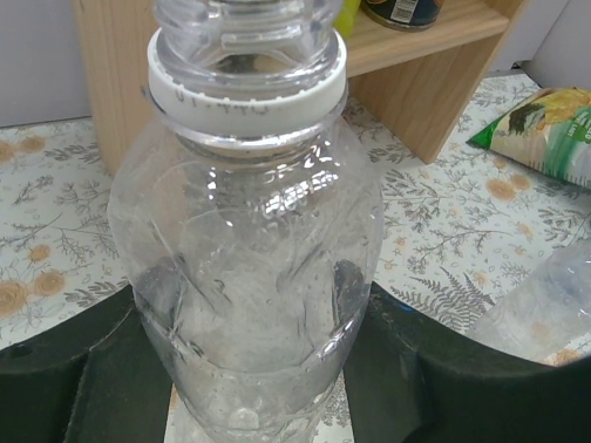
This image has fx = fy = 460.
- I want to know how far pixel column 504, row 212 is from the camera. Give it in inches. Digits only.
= 24.3
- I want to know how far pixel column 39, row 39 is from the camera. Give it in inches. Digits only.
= 19.5
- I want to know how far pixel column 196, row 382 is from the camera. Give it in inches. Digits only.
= 3.8
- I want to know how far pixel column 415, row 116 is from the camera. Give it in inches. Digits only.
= 24.9
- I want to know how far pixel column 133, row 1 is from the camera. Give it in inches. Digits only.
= 10.8
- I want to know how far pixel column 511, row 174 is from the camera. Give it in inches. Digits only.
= 26.4
